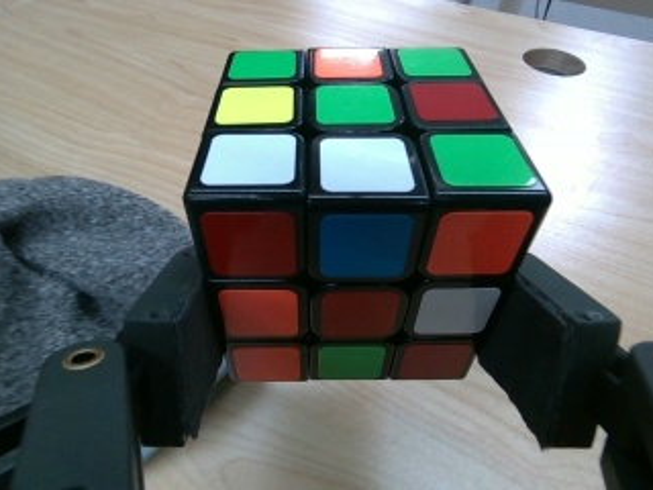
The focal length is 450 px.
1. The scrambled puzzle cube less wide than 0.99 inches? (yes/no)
No.
